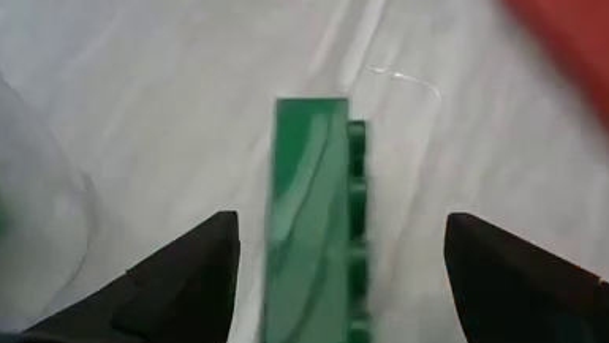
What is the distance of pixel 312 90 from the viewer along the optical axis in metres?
0.170

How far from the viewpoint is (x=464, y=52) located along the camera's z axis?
171mm

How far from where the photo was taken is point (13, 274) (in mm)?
152

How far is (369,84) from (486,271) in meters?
0.094

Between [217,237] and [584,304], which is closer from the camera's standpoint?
[584,304]

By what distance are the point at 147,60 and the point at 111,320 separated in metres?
0.137

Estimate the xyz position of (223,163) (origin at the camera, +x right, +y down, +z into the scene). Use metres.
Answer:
(-0.026, -0.003, 0.162)

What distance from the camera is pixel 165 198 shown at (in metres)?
0.159

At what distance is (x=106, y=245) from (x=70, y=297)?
0.018 meters

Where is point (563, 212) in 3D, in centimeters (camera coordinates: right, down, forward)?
(7.2, 1.1, 14.6)

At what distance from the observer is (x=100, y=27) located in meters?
0.192

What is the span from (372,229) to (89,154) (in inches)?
3.79

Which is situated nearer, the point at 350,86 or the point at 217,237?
the point at 217,237

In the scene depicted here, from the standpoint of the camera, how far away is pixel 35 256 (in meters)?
0.154

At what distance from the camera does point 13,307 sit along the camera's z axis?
0.147 meters

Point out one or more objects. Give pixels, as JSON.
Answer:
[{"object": "long green brick", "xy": [312, 229]}]

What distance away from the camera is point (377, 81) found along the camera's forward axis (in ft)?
0.557

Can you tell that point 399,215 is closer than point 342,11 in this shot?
Yes
